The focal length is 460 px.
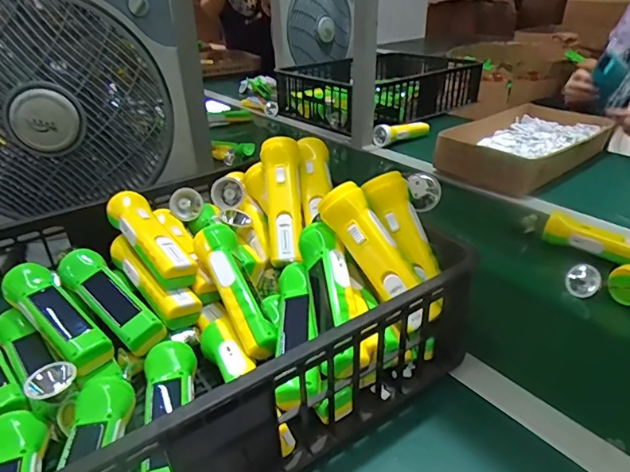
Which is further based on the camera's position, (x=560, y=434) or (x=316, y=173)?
(x=316, y=173)

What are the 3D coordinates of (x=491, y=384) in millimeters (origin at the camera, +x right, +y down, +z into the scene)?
(188, 159, 494)

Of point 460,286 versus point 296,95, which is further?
point 296,95

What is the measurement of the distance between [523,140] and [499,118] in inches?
4.00

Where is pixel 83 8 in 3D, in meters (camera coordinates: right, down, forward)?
(-0.306, -0.301, 0.613)

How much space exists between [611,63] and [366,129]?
587 mm

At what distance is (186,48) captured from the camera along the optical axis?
789 millimetres

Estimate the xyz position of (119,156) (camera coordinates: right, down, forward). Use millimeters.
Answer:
(-304, -123, 720)

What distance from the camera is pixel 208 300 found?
54.4cm

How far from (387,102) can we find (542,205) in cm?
57.7

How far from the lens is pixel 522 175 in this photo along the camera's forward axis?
858mm

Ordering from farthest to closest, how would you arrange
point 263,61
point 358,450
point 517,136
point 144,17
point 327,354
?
1. point 263,61
2. point 517,136
3. point 144,17
4. point 358,450
5. point 327,354

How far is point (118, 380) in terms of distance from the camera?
0.451m

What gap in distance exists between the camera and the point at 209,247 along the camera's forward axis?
0.537 metres

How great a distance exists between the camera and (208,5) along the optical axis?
214.2cm

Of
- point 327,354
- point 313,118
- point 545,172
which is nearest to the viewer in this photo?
point 327,354

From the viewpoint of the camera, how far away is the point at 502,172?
0.881 m

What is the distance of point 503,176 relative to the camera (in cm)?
88.0

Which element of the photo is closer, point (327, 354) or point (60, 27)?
point (327, 354)

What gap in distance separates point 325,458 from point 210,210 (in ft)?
1.200

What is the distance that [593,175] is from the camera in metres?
1.016

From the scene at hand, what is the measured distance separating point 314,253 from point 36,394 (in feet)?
0.950

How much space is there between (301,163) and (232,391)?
35.4cm
